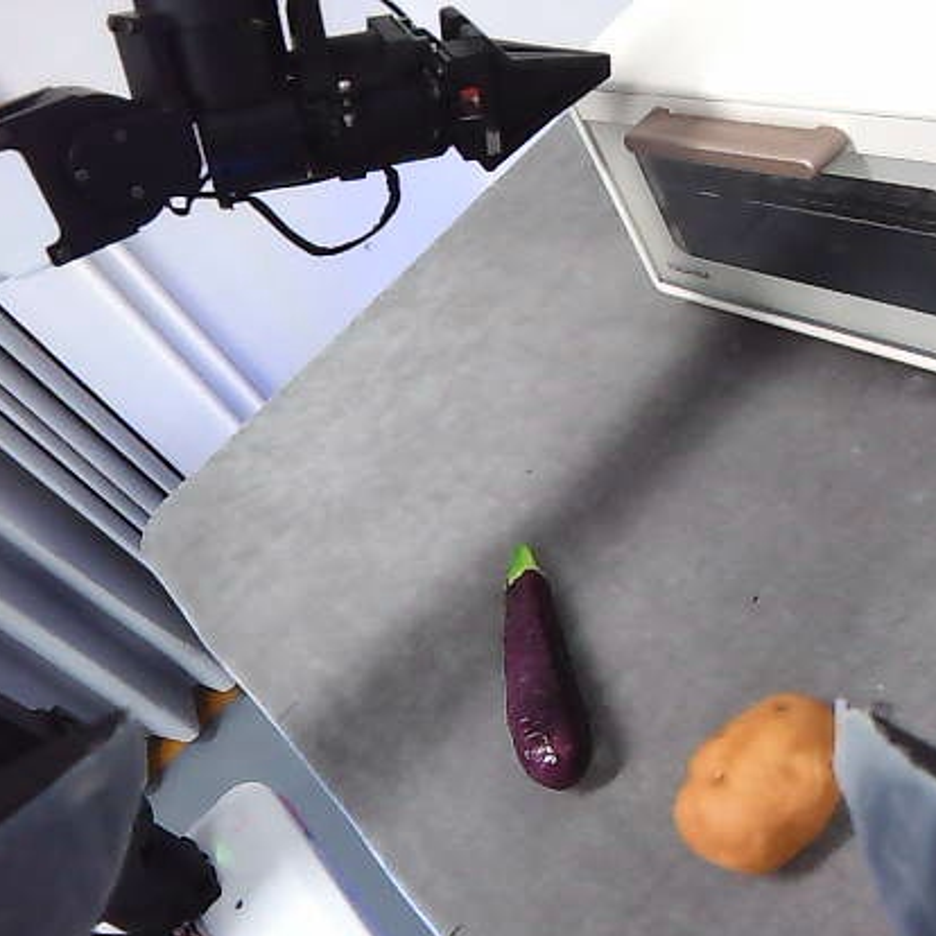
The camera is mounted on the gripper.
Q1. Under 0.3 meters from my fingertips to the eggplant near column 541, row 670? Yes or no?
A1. No.

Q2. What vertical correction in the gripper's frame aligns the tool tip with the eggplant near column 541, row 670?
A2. Down: 0.208 meters.

